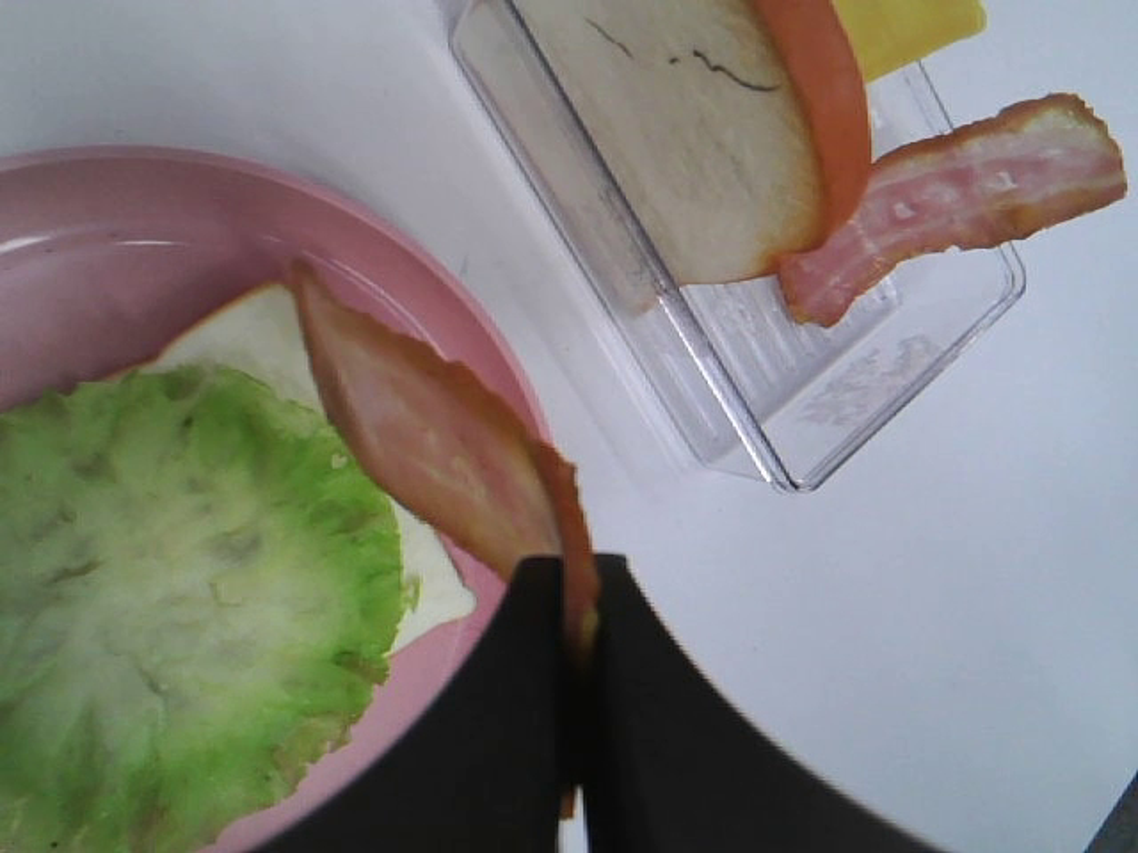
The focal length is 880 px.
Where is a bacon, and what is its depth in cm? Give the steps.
Location: (1017, 173)
Opposite edges: (916, 143), (962, 247)
Apparent size = √((962 − 916)² + (247 − 143)²) = 114 px
Actual size ≈ 4.1 cm
Distance from the camera = focal length × actual size ÷ apparent size = 880 × 4.1 ÷ 114 = 31.6 cm
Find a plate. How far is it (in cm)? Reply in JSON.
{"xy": [125, 240], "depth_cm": 22.8}
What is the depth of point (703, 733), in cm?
7.6
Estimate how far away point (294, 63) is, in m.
0.262
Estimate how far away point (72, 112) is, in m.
0.237
